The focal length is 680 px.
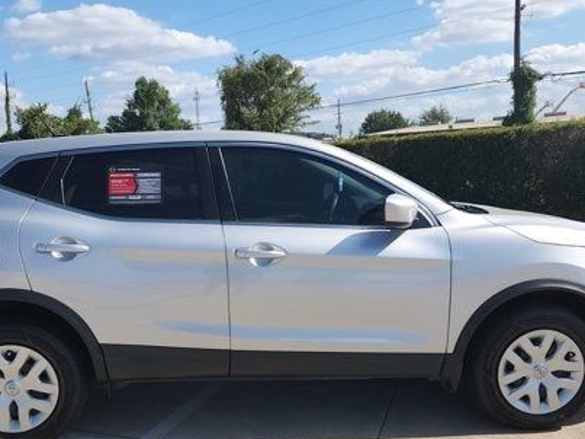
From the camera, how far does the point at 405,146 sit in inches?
686

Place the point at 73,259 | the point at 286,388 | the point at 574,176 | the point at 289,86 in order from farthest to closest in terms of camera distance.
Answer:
the point at 289,86 > the point at 574,176 > the point at 286,388 > the point at 73,259

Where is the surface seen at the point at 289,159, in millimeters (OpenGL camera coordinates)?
(-20, 347, -3988)

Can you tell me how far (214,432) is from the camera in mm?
3981

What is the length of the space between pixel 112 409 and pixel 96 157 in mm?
1677

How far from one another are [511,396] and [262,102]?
4123 centimetres

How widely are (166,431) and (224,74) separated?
41.9 meters

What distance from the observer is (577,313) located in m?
4.05

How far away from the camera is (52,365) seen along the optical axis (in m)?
3.71

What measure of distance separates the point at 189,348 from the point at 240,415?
2.44ft

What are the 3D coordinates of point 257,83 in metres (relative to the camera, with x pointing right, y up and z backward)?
(-2.24, 8.55, -43.65)

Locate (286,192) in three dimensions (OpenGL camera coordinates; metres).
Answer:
(-0.04, 0.15, -3.93)

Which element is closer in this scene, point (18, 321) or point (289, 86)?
point (18, 321)

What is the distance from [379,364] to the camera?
12.6 feet

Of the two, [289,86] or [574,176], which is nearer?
[574,176]

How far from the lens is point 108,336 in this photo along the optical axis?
3748 mm

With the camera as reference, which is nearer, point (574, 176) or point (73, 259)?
point (73, 259)

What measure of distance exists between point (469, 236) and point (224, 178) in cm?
143

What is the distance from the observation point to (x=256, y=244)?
3.74m

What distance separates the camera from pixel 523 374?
3.92 m

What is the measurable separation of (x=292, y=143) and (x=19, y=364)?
2.01m

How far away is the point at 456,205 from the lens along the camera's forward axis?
4560 millimetres

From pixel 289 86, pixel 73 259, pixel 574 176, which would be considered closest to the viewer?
pixel 73 259
